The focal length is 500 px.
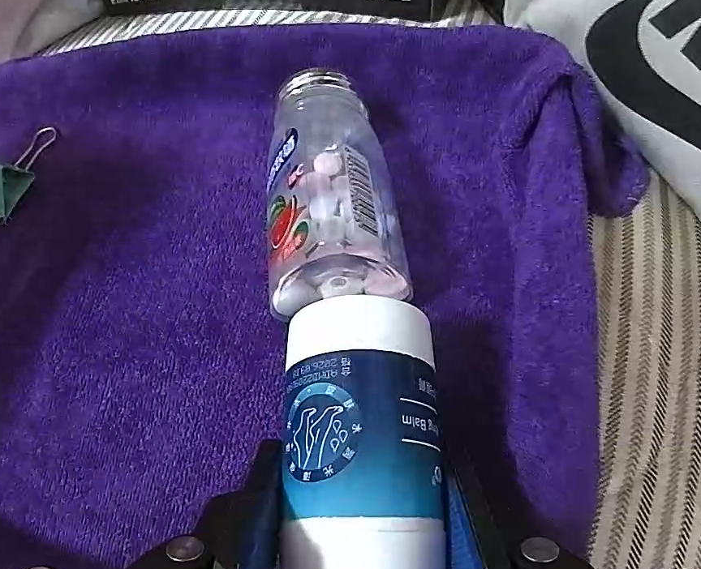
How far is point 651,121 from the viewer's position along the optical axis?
14.1 cm

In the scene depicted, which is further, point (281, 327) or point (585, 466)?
point (281, 327)

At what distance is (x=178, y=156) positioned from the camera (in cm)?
18.7

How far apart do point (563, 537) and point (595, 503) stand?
0.01 meters

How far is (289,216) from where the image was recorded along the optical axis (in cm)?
12.9

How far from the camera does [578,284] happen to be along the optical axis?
0.11 metres

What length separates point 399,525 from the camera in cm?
8.4

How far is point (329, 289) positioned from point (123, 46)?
15.7cm

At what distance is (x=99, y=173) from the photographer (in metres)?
0.19

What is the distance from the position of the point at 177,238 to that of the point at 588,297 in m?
0.13

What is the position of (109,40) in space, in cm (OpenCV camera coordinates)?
(-15.0, -15.5, 25.8)

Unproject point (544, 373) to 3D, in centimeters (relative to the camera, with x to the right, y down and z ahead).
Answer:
(4.5, 2.0, 10.8)

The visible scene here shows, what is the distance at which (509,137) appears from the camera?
15.3 centimetres

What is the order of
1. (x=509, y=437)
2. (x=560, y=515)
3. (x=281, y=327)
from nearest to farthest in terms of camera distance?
(x=560, y=515), (x=509, y=437), (x=281, y=327)

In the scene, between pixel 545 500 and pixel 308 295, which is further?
pixel 308 295

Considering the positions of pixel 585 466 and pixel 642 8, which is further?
pixel 642 8

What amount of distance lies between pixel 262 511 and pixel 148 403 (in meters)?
0.07

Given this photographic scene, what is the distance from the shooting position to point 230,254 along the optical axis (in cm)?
16.2

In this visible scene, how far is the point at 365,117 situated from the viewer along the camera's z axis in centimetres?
15.0

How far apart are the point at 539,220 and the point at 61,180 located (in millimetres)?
193

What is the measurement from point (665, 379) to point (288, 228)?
12.4 cm

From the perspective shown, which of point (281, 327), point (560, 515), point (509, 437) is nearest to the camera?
point (560, 515)

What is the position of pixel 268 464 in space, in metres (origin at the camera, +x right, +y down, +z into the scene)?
(-0.018, 0.038, 0.100)
